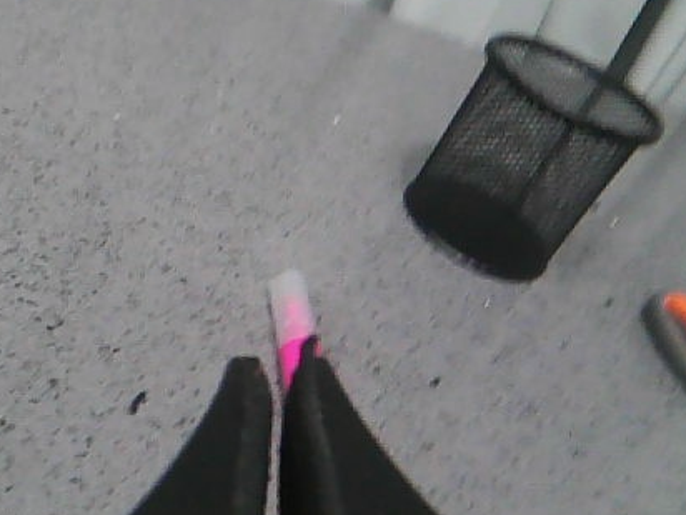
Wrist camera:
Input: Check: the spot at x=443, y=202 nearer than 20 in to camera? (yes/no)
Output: yes
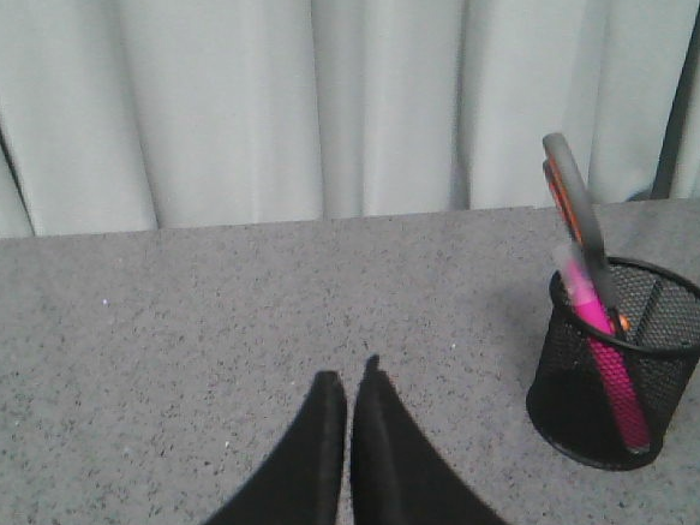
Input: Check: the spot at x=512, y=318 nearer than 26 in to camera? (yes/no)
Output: yes
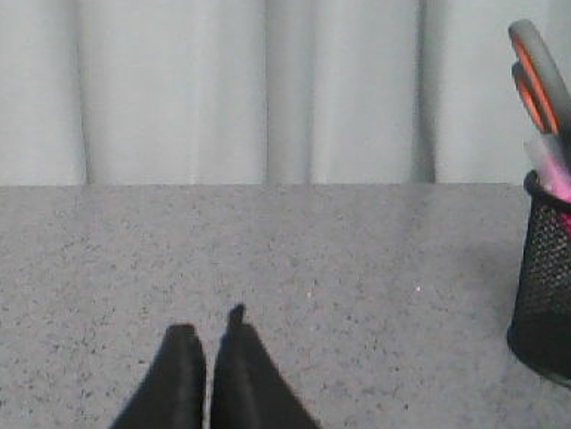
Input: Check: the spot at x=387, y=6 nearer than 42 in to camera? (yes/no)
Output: yes
